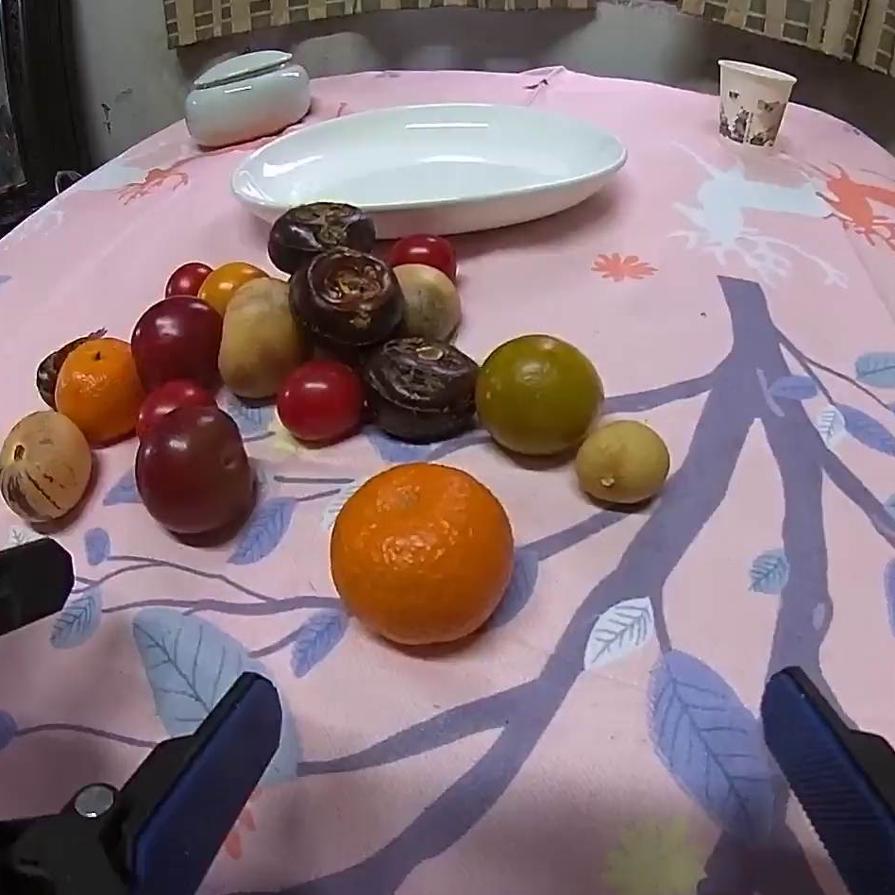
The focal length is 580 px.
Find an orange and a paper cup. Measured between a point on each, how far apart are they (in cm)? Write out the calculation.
Orange: at (424, 551), depth ≈ 12.8 cm
Paper cup: at (754, 95), depth ≈ 38.0 cm
Offset in the image plane ≈ 43.0 cm
Depth offset = 38.0 - 12.8 = 25.2 cm
Total distance = sqrt(offset in the image plane^2 + depth offset^2) = sqrt(43.0^2 + 25.2^2) = 49.8 cm
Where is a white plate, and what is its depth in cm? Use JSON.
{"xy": [449, 168], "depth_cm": 35.4}
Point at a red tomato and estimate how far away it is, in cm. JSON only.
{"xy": [319, 402], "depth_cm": 18.3}
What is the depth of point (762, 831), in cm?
11.9
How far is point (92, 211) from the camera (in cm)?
35.7
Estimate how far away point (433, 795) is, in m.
0.125
